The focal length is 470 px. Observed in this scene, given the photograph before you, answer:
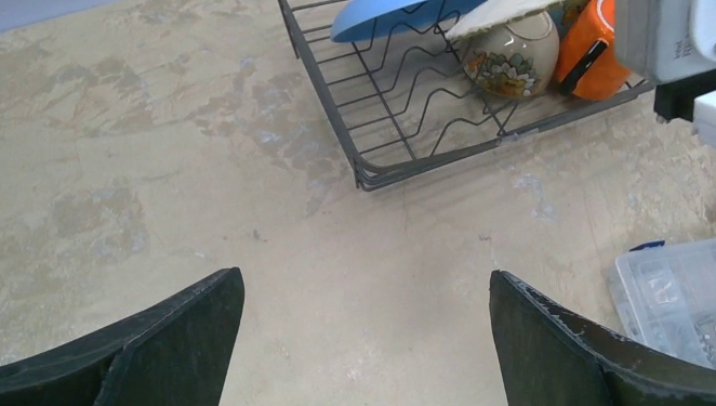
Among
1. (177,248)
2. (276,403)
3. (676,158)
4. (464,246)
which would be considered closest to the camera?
(276,403)

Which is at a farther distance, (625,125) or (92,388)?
(625,125)

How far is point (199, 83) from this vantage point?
0.51 m

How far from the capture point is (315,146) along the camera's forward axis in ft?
1.63

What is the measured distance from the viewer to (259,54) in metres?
0.54

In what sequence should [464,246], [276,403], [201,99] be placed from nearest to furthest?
1. [276,403]
2. [464,246]
3. [201,99]

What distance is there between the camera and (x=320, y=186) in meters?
0.48

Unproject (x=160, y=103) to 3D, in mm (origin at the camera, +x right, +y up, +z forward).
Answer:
(-205, 104, 498)

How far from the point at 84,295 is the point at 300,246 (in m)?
0.19

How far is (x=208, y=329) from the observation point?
0.12 meters

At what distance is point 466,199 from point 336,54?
0.23 meters

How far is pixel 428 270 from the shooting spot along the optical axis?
1.493 ft

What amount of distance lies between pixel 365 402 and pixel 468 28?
310mm

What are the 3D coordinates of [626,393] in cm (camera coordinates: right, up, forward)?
(3.7, -2.6, 6.1)

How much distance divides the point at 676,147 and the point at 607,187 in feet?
0.41

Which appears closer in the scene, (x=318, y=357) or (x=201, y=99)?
(x=318, y=357)

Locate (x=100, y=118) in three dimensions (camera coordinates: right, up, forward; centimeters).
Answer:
(-26.0, 8.5, 48.5)

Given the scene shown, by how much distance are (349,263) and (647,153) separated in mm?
386

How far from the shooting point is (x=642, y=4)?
13.7 centimetres

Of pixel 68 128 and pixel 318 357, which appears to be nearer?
pixel 318 357

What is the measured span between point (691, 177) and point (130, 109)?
2.097 feet

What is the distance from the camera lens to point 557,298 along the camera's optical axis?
1.497ft

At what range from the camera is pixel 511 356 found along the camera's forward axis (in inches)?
4.70
